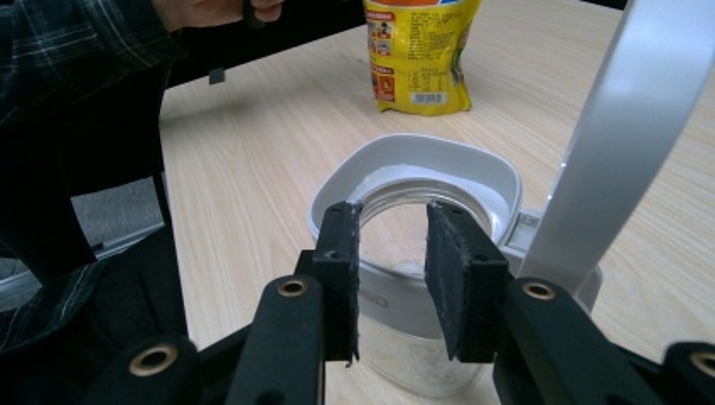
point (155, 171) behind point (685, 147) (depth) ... 97.3 centimeters
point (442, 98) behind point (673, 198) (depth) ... 10.1 centimeters
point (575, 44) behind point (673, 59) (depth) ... 36.5 centimeters
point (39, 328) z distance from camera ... 31.0 centimeters
